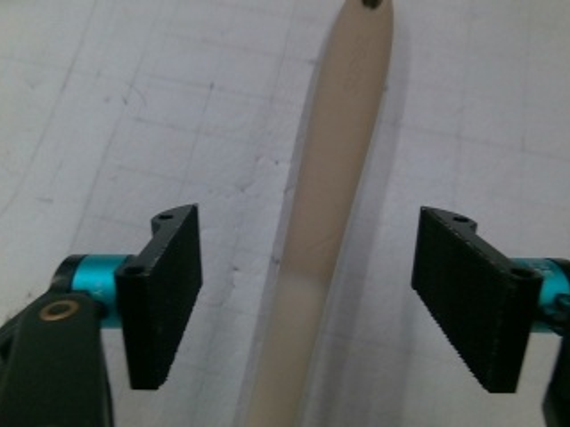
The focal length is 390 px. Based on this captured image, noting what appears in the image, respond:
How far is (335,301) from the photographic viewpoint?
0.128m

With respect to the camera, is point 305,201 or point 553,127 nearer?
point 305,201

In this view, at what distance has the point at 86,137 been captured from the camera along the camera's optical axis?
0.141 m

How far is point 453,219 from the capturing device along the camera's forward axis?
0.304 feet

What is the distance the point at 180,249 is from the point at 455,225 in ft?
0.205

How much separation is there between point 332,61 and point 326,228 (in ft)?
0.202

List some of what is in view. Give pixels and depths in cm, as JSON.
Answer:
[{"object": "handle", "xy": [333, 178], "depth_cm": 12.9}]

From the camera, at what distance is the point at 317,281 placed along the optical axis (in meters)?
0.123

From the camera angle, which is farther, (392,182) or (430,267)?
(392,182)

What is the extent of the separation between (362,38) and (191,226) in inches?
3.69

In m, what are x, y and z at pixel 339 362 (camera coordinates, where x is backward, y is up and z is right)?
(-0.123, -0.047, 0.017)

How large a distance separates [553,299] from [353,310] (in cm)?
6.2

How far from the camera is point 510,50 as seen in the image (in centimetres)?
15.8

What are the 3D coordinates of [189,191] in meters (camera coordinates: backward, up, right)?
(-0.137, 0.008, -0.034)

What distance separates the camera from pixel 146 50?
0.496 ft

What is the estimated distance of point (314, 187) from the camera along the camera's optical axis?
12.9cm

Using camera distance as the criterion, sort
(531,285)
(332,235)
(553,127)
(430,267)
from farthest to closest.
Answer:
(553,127)
(332,235)
(430,267)
(531,285)

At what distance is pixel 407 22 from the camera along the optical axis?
0.160 meters
